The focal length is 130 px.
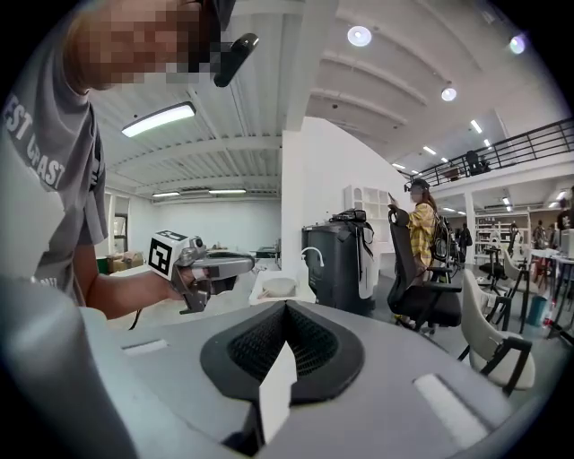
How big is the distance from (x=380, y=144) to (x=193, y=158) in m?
8.568

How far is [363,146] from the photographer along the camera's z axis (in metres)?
2.783

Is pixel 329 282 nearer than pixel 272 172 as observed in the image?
Yes

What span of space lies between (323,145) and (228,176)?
2.776m

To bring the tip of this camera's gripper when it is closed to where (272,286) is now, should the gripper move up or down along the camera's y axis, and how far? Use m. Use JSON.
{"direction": "down", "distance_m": 0.453}

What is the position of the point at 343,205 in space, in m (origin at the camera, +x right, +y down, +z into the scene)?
(1.177, -0.524, 2.661)

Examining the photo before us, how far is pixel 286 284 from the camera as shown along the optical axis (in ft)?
4.022

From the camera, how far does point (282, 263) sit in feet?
5.647

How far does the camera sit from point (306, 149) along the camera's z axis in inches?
99.69

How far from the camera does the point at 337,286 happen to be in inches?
47.32

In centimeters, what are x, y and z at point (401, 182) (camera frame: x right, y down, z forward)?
(309.5, -131.9, 291.5)

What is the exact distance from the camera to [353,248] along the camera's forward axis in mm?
1254

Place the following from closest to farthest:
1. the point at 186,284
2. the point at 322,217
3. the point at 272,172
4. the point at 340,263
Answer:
the point at 186,284, the point at 340,263, the point at 322,217, the point at 272,172

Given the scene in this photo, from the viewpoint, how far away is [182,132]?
1.651m

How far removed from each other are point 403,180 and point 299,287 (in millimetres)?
4102

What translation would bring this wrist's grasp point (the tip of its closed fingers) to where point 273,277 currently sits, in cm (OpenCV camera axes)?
(-14.4, 45.0, 131.0)

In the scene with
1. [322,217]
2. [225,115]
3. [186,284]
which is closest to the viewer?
[186,284]

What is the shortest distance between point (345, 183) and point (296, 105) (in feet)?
6.235

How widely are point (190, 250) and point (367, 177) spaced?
344.9 centimetres

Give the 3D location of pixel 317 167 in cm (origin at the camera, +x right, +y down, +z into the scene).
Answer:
(60.7, -129.6, 256.5)

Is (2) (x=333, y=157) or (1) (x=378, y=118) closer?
(2) (x=333, y=157)

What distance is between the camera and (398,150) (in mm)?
5129

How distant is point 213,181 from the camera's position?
12.109 feet

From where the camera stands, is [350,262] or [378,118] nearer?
[350,262]

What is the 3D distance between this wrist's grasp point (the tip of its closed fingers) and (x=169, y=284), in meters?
0.229

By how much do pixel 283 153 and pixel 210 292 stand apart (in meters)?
1.834

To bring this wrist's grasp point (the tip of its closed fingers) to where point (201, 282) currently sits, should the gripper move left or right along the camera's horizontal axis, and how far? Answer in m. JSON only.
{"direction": "left", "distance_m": 0.151}
